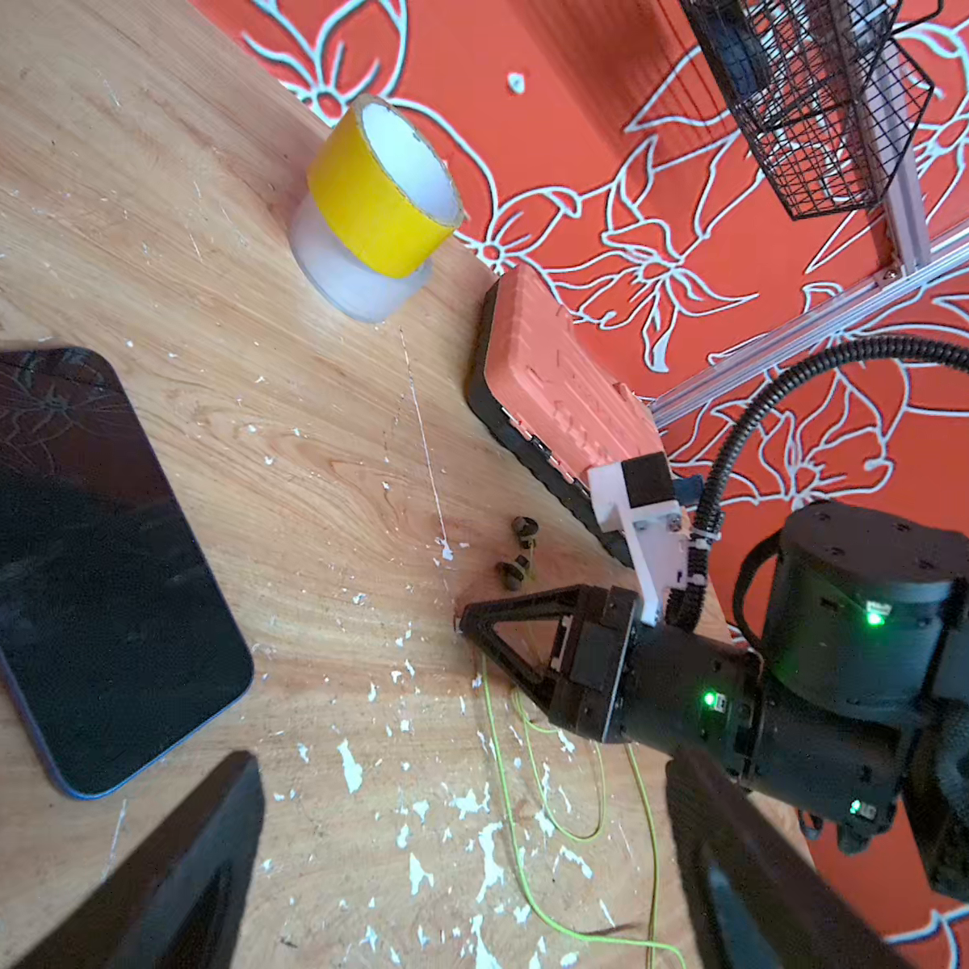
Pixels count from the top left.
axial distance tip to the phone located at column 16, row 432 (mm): 117
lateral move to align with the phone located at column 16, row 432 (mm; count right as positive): -158
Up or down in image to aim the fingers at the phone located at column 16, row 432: up
